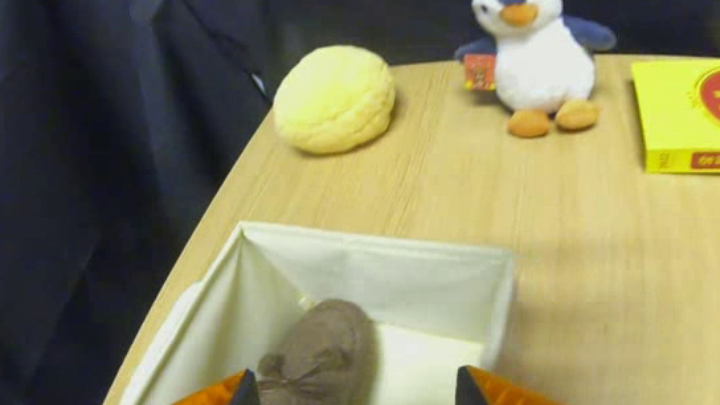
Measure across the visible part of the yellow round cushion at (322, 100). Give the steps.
Actual size ≈ 14.9 cm
Endpoints: (274, 100), (395, 100)
Size in pixels = 395 − 274 = 121 px
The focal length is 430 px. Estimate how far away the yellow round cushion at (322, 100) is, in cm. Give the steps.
Depth = focal length × actual size / size in pixels = 430 × 14.9 / 121 = 53.0 cm
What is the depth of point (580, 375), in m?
0.287
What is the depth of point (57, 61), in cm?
65.2
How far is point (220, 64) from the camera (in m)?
0.889
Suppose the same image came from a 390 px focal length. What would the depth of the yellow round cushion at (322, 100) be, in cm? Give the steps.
Depth = focal length × actual size / size in pixels = 390 × 14.9 / 121 = 48.0 cm
